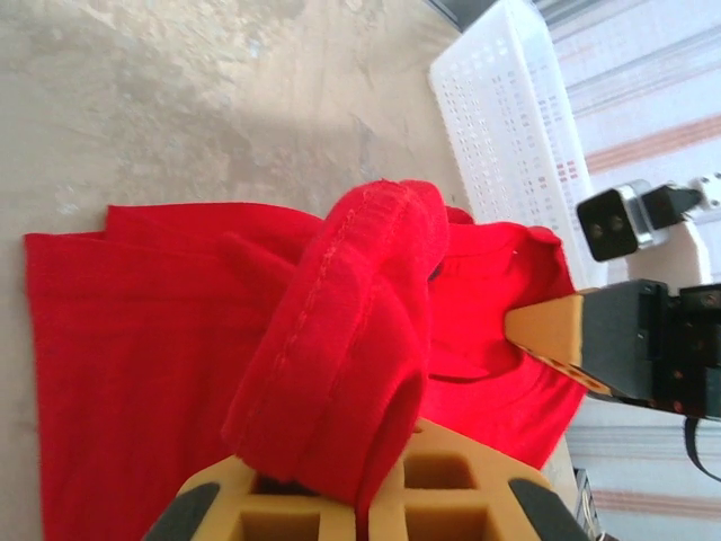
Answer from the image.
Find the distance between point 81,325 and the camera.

Its depth is about 15.3 cm.

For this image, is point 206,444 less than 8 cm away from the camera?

no

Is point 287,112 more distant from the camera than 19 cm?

yes

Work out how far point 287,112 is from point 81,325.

About 18.2 cm apart.

